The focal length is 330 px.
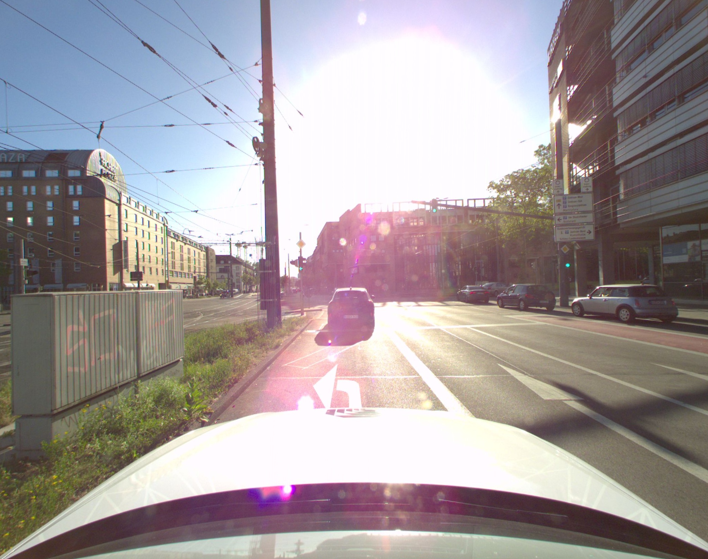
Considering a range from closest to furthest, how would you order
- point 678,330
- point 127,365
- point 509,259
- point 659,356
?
point 127,365 → point 659,356 → point 678,330 → point 509,259

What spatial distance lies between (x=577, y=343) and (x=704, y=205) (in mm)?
11787

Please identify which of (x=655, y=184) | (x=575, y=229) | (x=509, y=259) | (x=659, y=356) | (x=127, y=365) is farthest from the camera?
(x=509, y=259)

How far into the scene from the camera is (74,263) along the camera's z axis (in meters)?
58.6

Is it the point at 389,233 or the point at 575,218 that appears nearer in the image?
the point at 575,218

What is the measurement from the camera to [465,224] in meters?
75.4

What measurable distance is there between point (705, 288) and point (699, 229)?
9.37 feet

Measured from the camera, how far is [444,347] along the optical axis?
25.8 ft

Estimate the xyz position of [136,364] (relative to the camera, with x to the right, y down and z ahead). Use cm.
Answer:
(-270, 105, 402)

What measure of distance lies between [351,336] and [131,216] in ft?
255

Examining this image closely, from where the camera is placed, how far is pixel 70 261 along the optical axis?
58.4 metres

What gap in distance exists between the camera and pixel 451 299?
3065 cm

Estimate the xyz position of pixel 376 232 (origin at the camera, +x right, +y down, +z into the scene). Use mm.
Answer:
(4896, -10490, 74954)

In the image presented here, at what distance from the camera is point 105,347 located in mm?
3546

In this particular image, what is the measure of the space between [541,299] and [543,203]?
95.5ft

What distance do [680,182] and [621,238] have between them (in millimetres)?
8640

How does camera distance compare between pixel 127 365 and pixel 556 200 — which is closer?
pixel 127 365

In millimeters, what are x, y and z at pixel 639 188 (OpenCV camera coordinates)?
(14786, -4658, 17510)

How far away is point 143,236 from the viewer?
245 ft

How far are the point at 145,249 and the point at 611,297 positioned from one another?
86.3m

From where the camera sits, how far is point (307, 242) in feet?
60.3

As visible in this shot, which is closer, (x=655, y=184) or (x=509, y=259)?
(x=655, y=184)

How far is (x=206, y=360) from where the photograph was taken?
6.43 meters
